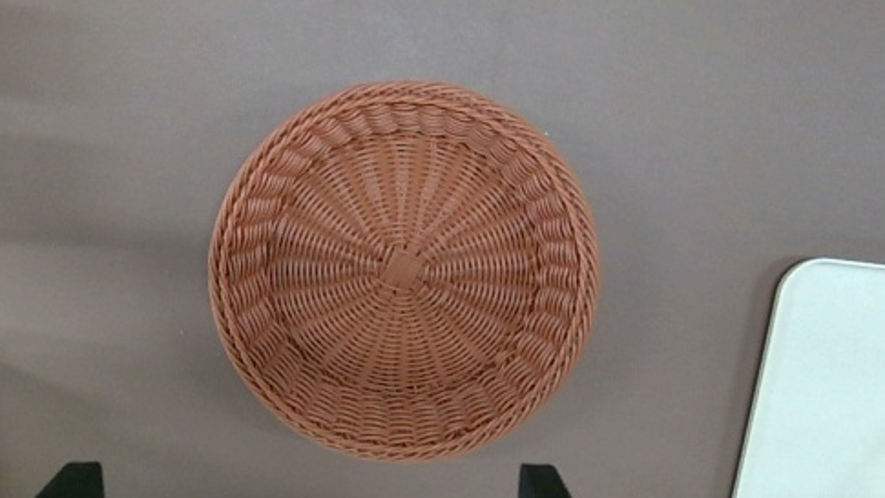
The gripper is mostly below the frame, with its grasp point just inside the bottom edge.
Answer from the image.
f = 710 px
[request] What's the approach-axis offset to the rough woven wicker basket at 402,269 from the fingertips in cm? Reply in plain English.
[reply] Along where the gripper points, the separation between its tips and the rough woven wicker basket at 402,269 is 40.9 cm.
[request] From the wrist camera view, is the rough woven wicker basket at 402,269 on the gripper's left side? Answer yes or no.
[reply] no
